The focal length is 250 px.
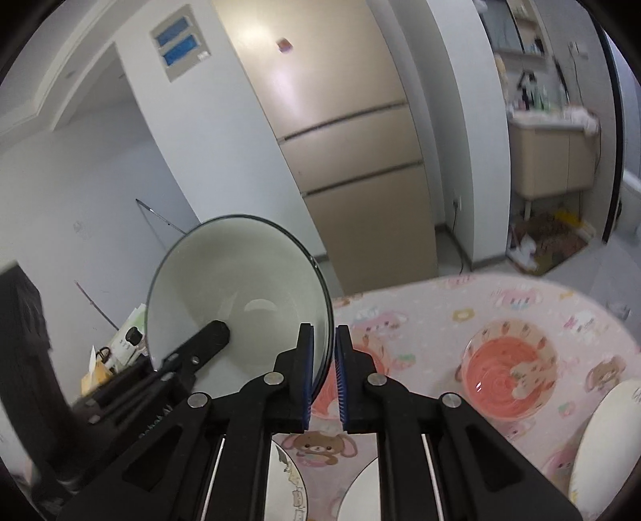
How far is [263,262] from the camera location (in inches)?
5.85

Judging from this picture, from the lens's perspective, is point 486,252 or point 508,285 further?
point 486,252

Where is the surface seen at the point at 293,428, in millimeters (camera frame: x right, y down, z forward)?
(-8, 51, 66)

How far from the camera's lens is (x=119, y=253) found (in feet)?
6.620

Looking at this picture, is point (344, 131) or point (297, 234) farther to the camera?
point (297, 234)

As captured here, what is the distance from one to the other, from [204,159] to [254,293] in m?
1.580

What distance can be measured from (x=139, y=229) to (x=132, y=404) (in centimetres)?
306.5

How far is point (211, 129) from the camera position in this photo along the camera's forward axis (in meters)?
1.244

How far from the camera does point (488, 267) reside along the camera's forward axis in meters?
1.192

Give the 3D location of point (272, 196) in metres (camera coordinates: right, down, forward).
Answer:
(-0.306, -0.464, 1.539)

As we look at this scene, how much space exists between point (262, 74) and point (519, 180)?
1.307 meters

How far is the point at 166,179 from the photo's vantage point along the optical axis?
269.2cm

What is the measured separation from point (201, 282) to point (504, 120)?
1.247 m

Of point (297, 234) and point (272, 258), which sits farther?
point (297, 234)

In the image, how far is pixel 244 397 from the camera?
6.8cm

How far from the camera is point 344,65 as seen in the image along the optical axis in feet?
2.093

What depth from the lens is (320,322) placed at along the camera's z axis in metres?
0.120

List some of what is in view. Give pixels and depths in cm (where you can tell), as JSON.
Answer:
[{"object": "printed plate", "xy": [287, 481]}, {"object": "pink strawberry-pattern bowl", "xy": [509, 373], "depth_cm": 21.2}, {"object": "plain white plate", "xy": [361, 497]}]
